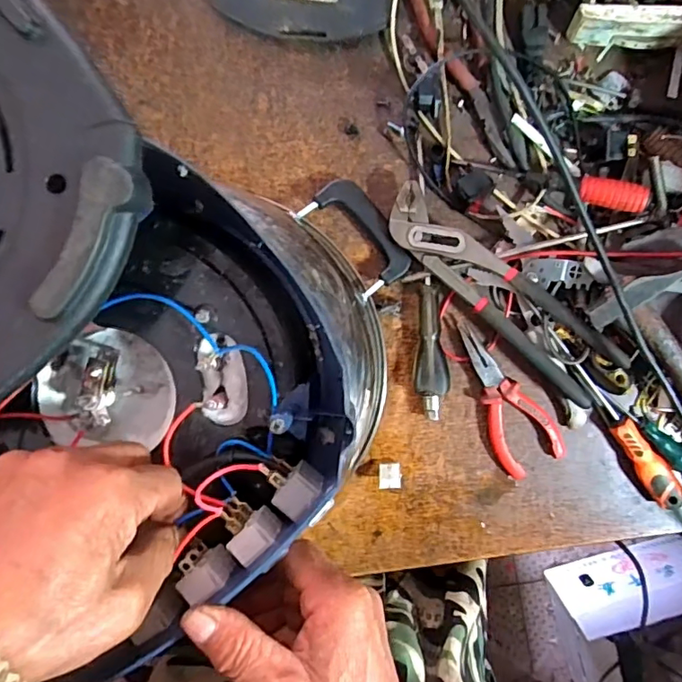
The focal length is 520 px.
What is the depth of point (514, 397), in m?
0.465
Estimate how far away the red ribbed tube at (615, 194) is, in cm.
44.4
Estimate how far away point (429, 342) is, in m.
0.459
